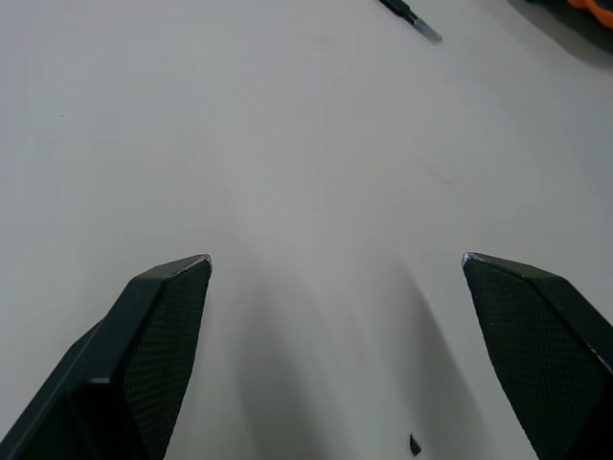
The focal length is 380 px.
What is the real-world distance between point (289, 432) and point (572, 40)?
0.266m

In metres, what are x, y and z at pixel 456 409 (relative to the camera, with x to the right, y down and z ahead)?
(0.043, 0.052, 0.108)

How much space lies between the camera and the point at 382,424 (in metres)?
0.106

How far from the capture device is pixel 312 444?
103 millimetres

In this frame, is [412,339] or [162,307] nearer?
[162,307]

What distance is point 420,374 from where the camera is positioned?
0.114 m

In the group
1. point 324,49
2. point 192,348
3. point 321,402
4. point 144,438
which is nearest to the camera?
point 144,438

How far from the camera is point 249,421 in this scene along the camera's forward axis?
0.104 meters

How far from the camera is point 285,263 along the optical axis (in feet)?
0.431

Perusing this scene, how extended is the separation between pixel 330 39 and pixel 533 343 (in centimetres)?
18.6

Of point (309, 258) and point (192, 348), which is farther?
point (309, 258)

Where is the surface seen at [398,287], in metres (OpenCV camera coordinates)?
(0.031, 0.020, 0.129)

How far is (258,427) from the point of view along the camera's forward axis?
0.104 meters

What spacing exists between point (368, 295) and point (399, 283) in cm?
1.2

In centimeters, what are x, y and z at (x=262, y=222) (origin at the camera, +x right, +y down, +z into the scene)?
(-1.6, -0.2, 13.9)

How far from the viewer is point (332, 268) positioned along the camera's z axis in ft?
0.431

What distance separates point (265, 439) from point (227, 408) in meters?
0.013

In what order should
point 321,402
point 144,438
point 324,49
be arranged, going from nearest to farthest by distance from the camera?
point 144,438 < point 321,402 < point 324,49

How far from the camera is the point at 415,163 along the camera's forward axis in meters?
0.161

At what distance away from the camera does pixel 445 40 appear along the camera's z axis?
0.213 metres

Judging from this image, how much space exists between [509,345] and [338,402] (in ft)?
0.170
